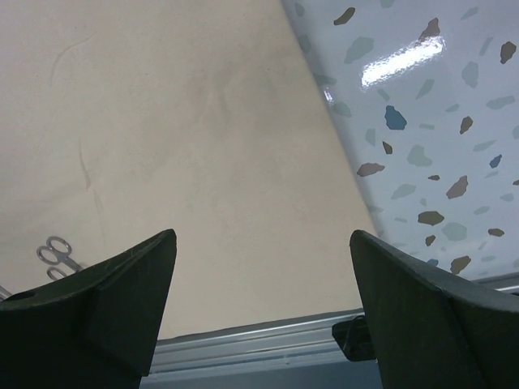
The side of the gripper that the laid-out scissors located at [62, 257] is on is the left.
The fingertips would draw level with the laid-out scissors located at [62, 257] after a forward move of 10.3 cm.
